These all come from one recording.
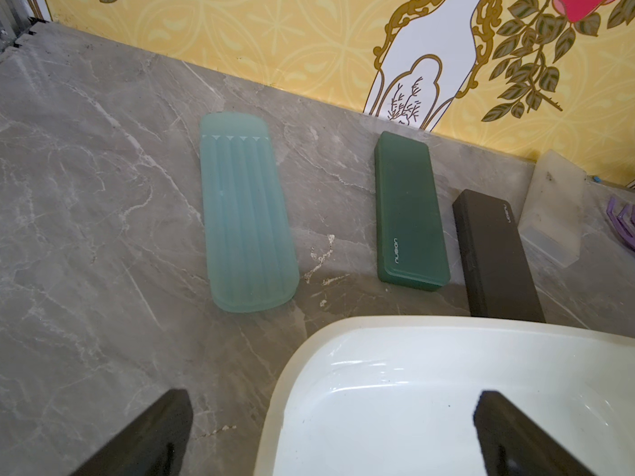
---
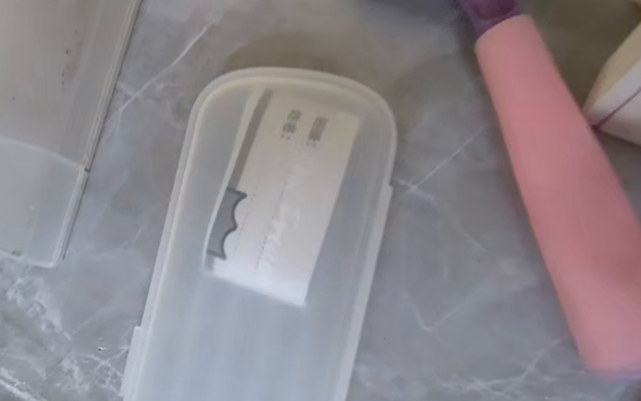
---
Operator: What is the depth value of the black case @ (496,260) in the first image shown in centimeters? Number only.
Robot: 32.5
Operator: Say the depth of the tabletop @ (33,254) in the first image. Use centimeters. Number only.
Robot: 24.0
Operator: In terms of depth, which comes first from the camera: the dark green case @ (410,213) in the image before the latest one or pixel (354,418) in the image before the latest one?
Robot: pixel (354,418) in the image before the latest one
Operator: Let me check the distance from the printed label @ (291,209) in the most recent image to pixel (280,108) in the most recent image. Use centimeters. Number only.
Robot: 3.7
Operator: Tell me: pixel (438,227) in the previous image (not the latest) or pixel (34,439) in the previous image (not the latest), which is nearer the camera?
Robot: pixel (34,439) in the previous image (not the latest)
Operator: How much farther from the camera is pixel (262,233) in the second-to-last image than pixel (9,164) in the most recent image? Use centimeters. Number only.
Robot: 10.5
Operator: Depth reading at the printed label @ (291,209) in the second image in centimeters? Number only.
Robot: 20.4
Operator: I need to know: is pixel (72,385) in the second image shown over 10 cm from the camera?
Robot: yes
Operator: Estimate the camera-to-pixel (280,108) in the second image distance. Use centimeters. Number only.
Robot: 21.1
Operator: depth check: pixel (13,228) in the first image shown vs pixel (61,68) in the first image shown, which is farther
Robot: pixel (61,68) in the first image shown
